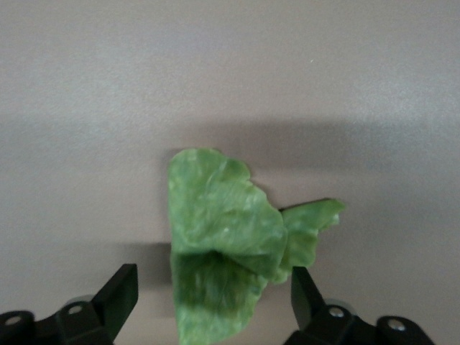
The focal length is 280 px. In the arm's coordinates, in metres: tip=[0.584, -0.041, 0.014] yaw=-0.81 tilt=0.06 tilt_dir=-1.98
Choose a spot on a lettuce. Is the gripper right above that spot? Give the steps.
Lettuce: at (219, 238)
Going straight down, the gripper lands at: (214, 280)
Offset right in the picture ≈ 0.003 m
Offset up in the picture ≈ 0.026 m
Picture right, in the arm's axes = (cos(yaw), sin(yaw)) = (cos(-0.81), sin(-0.81)) = (0.689, -0.724)
Picture up, in the arm's axes = (-sin(yaw), cos(yaw)) = (0.724, 0.689)
Move = offset right * picture right + offset up * picture up = 0.003 * (0.689, -0.724) + 0.026 * (0.724, 0.689) = (0.021, 0.016) m
Goal = tip + move = (0.584, -0.041) + (0.021, 0.016) = (0.605, -0.025) m
Distance to move = sqrt(0.021^2 + 0.016^2) = 0.026 m
Lined up (within 0.02 m)? 0.026 >= 0.02, so no
